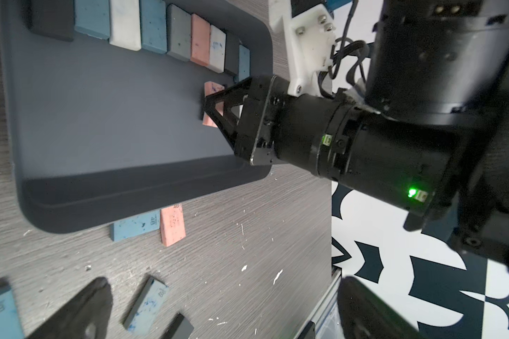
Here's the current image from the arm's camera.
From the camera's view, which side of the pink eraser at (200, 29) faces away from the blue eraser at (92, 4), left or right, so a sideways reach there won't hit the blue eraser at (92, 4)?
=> Right
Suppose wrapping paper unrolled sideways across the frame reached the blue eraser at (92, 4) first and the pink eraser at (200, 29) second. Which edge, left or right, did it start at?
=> Left
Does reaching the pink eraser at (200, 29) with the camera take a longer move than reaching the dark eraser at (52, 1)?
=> Yes
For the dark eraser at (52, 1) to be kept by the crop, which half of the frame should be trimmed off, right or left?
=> Right
